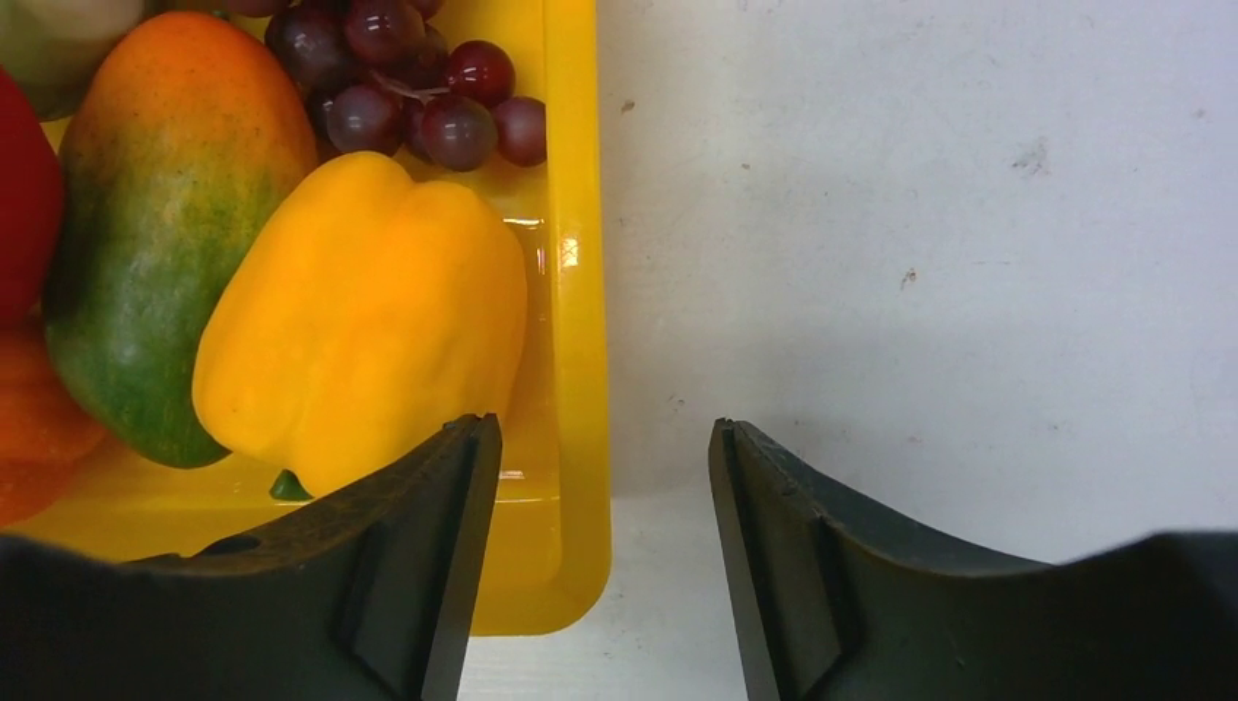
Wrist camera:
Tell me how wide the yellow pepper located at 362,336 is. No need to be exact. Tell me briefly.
Around 70 mm across.
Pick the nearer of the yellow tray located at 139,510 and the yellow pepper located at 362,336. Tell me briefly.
That's the yellow pepper.
